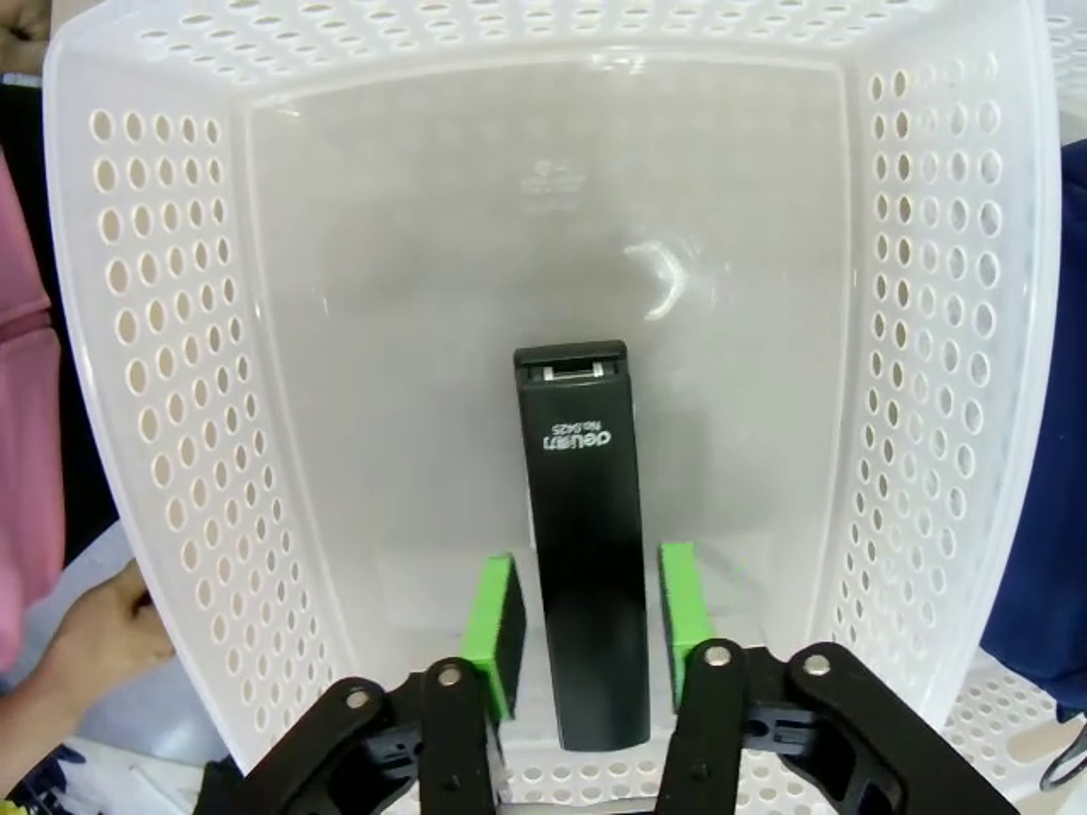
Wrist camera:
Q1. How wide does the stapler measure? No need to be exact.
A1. About 0.03 m.

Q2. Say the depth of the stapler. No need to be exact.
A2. About 0.15 m.

